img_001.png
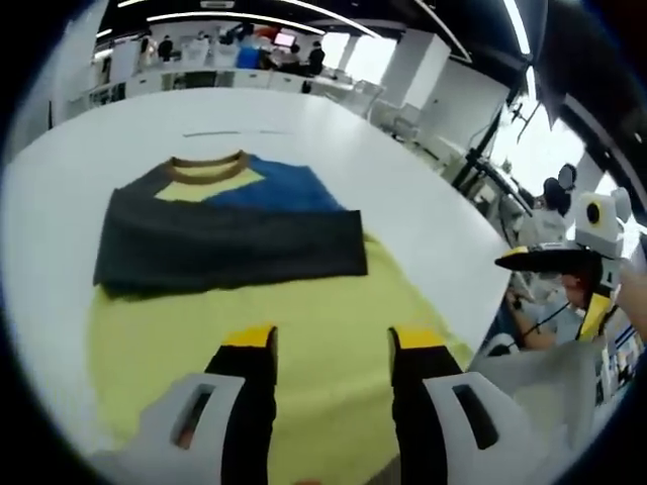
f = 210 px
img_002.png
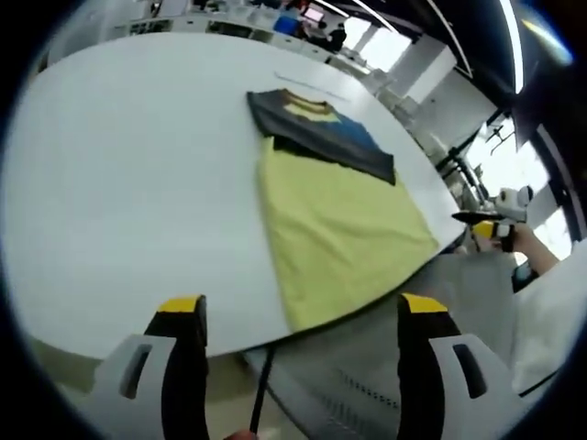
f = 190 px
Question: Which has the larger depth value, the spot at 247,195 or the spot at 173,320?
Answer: The spot at 247,195

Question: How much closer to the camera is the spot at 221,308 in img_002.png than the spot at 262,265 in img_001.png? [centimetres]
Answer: 6.4 cm

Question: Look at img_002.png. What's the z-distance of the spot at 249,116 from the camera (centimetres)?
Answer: About 28.3 cm

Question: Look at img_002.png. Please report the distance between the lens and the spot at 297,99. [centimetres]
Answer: About 39.3 cm

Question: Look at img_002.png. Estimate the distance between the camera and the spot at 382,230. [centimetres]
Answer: About 27.9 cm

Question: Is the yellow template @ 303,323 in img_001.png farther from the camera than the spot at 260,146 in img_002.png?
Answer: No

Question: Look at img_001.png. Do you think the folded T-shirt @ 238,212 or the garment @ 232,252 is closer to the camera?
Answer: The garment

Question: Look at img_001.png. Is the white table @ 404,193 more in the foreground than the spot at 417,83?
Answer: Yes

